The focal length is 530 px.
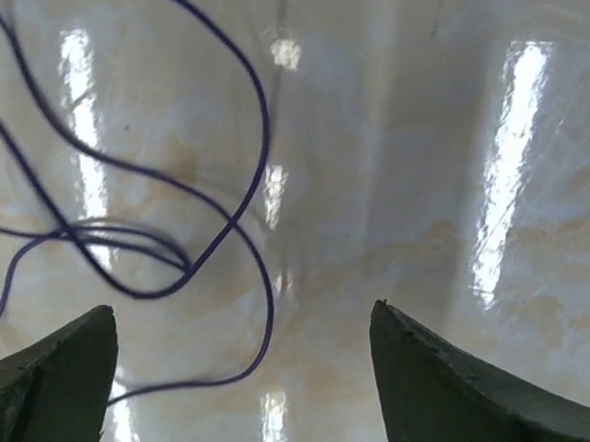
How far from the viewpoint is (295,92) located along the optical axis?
0.466 ft

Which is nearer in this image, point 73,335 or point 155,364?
point 73,335

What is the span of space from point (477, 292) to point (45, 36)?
0.144 meters

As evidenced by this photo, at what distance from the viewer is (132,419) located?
7.66 inches

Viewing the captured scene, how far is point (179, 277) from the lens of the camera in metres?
0.168

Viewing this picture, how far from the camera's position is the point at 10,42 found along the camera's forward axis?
0.149 m

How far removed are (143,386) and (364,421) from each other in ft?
0.264

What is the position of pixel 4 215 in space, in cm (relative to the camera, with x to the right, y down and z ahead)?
(-9.8, -0.2, 17.0)

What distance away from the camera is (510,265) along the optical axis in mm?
150

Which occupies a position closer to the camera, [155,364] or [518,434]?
[518,434]

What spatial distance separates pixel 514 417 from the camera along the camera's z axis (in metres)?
0.076

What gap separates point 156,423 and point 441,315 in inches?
4.44

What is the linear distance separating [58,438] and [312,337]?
8.8 cm

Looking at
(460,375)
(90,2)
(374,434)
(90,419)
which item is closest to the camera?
(460,375)

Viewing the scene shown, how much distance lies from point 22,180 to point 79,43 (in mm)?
50

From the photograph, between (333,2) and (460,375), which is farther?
(333,2)

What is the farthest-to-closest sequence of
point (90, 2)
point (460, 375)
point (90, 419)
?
point (90, 2), point (90, 419), point (460, 375)

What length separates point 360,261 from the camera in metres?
0.157

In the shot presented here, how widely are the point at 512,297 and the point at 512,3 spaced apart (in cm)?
7.8

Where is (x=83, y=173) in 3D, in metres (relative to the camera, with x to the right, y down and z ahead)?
(-0.066, -0.015, 0.160)

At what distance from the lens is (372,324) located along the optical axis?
0.150 meters

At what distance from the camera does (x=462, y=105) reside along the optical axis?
13.7 centimetres

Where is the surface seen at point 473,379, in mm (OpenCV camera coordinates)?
(32, 28, 94)
